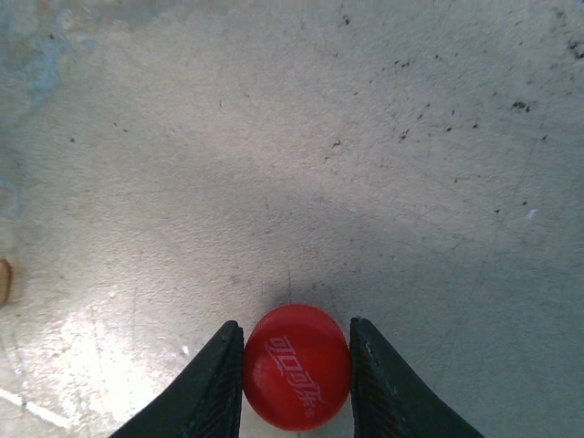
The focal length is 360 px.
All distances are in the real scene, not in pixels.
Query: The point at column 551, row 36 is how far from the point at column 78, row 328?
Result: 0.176 metres
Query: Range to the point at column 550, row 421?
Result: 0.104 metres
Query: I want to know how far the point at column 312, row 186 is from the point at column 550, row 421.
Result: 0.098 metres
